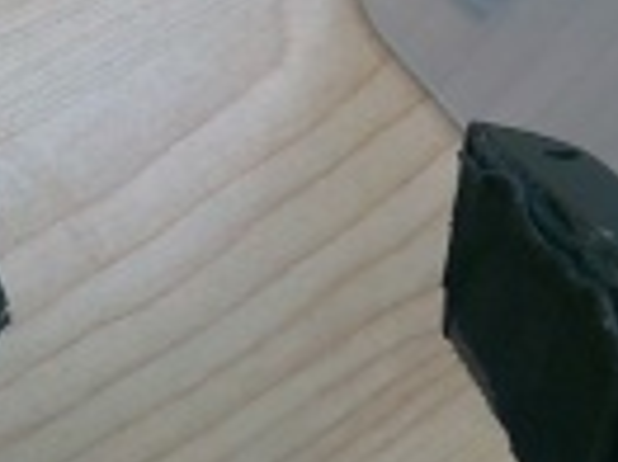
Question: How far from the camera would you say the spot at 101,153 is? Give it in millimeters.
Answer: 187

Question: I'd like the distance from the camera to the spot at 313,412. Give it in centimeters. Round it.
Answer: 18

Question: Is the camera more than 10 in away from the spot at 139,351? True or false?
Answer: False.

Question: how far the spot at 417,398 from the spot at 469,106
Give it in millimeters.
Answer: 57

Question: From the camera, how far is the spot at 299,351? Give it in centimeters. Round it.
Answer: 18

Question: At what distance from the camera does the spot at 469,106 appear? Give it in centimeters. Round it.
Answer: 20

